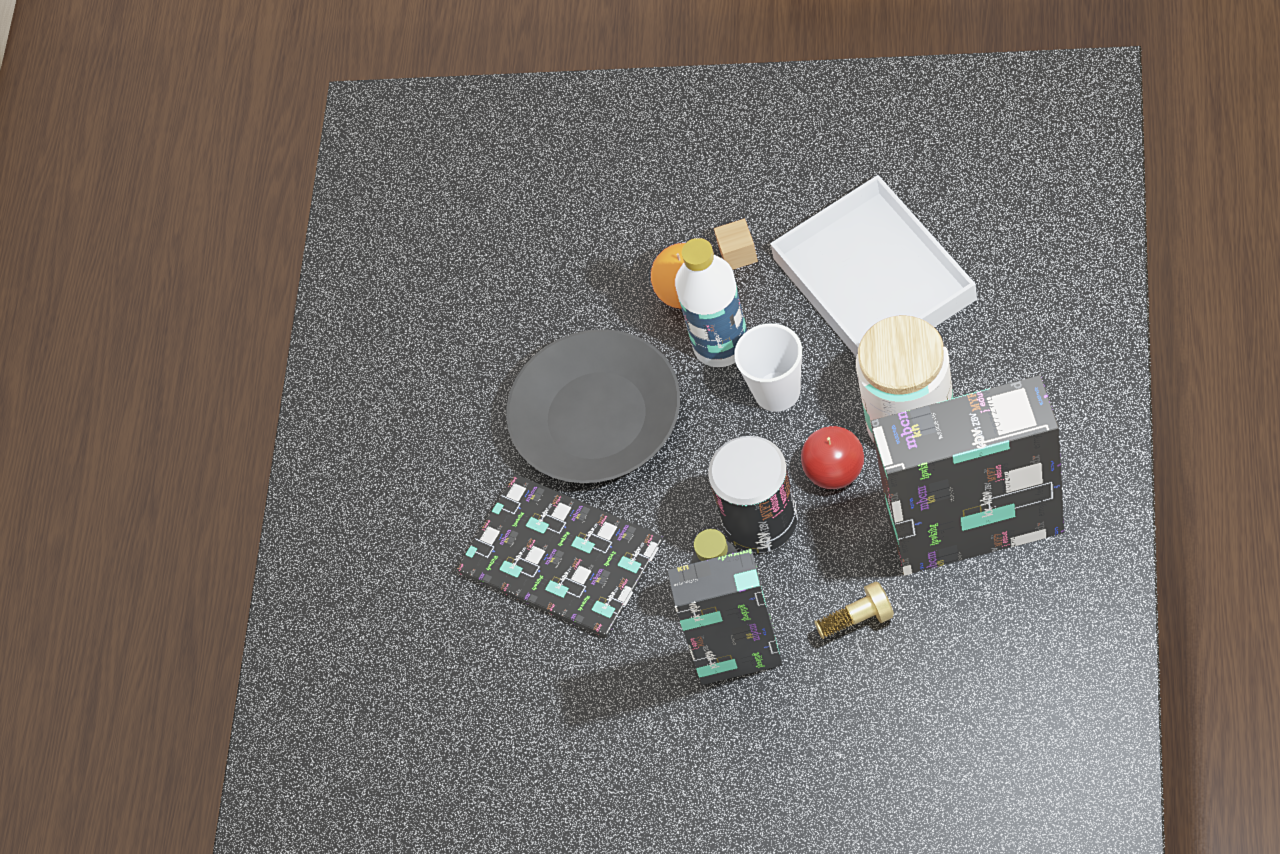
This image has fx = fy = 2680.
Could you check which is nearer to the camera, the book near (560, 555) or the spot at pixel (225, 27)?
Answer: The book near (560, 555).
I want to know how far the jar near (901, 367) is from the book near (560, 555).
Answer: Roughly 0.39 meters.
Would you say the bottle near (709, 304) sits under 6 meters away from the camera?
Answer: Yes.
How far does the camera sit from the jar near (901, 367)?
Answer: Roughly 2.52 meters.
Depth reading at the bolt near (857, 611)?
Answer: Roughly 2.53 meters.
